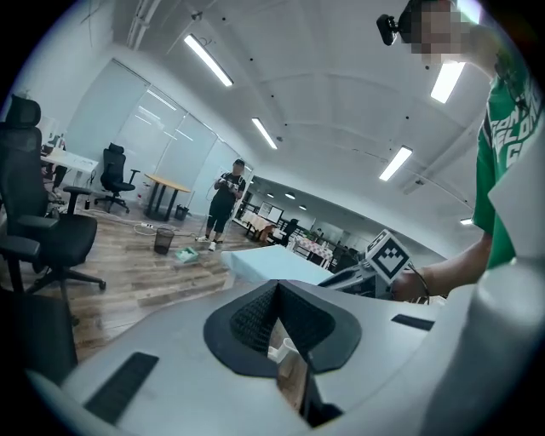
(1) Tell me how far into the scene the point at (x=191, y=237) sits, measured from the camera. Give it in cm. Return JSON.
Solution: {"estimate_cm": 213.2}
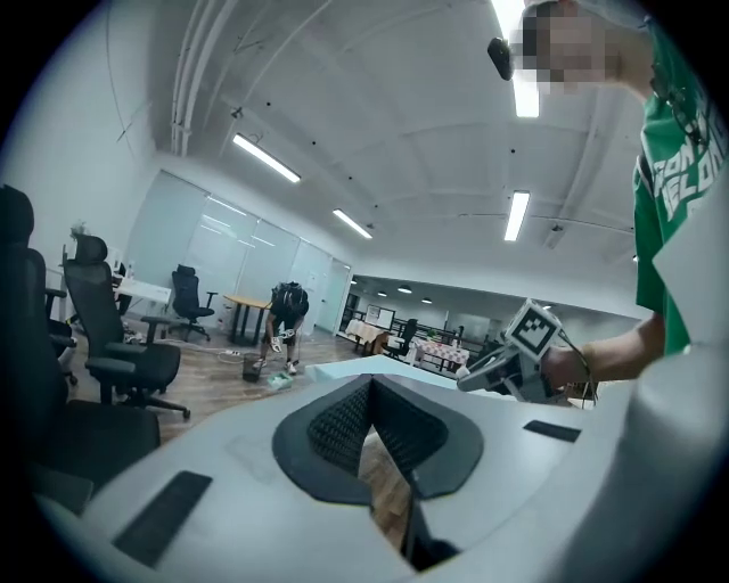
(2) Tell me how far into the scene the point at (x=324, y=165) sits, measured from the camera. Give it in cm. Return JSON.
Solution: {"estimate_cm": 287.7}
